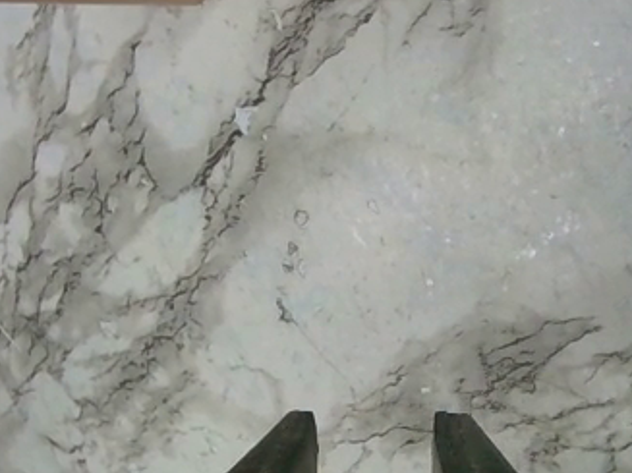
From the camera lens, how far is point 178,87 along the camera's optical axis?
0.272m

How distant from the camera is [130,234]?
306mm

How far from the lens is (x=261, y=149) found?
25.6 centimetres

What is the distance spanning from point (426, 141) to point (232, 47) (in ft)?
0.243

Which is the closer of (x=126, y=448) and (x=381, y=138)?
(x=381, y=138)

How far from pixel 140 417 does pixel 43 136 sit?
0.122 metres

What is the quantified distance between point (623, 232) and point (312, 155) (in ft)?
0.327

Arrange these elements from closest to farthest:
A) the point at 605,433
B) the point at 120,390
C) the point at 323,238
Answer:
the point at 605,433
the point at 323,238
the point at 120,390

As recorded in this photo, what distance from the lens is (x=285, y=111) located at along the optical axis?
247 mm

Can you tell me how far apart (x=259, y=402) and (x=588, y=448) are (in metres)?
0.126

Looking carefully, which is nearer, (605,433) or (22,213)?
(605,433)

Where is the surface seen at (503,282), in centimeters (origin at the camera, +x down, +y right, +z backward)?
(1.3, 5.4, -21.4)

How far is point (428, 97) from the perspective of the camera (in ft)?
0.707

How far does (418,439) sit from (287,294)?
0.219 feet

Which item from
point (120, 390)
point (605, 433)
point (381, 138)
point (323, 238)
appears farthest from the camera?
point (120, 390)

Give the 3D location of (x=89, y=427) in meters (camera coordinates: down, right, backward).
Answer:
(0.089, -0.104, -0.357)

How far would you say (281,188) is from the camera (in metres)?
0.255

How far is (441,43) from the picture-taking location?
0.688 ft

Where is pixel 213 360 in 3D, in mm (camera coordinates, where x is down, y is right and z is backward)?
(48, -39, -295)

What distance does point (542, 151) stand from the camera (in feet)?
0.651

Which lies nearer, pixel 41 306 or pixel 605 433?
pixel 605 433

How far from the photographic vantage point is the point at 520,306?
0.212 metres

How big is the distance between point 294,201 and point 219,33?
58mm
